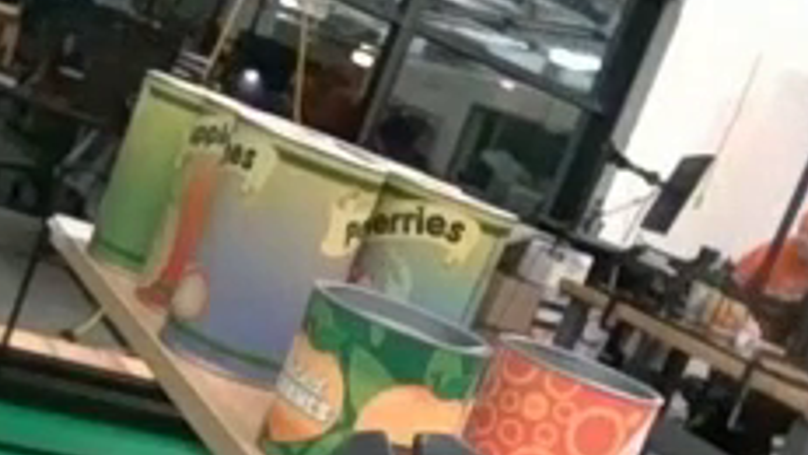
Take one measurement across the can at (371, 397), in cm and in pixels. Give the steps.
True size ≈ 5.8 cm
Endpoints: (286, 364), (459, 431)
Size in pixels = √((459 - 286)² + (431 - 364)²) = 186 px
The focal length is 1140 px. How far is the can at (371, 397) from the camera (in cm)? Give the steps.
Distance = focal length × true size / size in pixels = 1140 × 5.8 / 186 = 35.5 cm
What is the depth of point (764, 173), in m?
4.537
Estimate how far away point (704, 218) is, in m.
4.694
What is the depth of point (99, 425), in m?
0.790
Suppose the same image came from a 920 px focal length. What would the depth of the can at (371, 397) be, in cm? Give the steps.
Distance = focal length × true size / size in pixels = 920 × 5.8 / 186 = 28.7 cm
